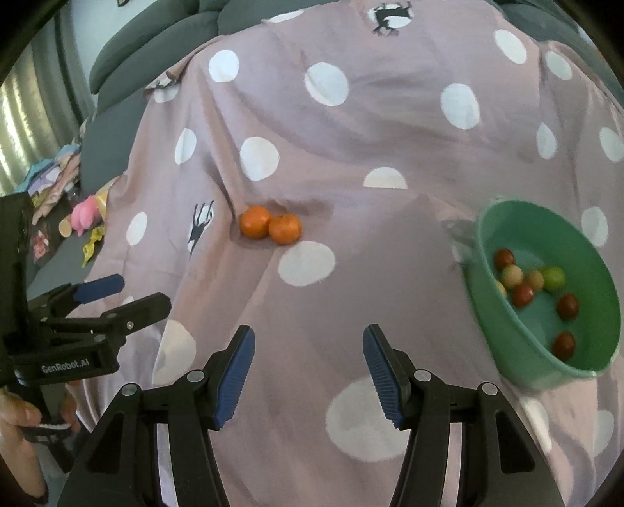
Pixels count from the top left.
Question: need distance the spot at <457, 139> to the spot at <261, 135>
[cm] No need to be exact. Reply in plain English.
Answer: Around 30 cm.

Question: What's the z-distance of the spot at <322, 403> from the camera? [cm] No need to be exact. Reply in plain English.
Answer: Around 15 cm.

Question: Measure the straight-line distance from the spot at <322, 403> to the spot at <188, 272>. [cm] No need to be exact. Reply in plain English.
Answer: approx 20 cm

Question: Give the depth of the spot at <263, 94> relative to the camera. [cm] No need to be exact. Reply in plain English.
Answer: Around 30 cm.

Question: What's the spatial distance between the spot at <263, 94> and the spot at <332, 298>? [cm] No need to be exact. Reply in plain English.
Answer: It comes to 32 cm.

Question: What's the depth to the spot at <339, 270>? [cm] No need to be exact. Reply in plain English.
Answer: I'd estimate 26 cm.

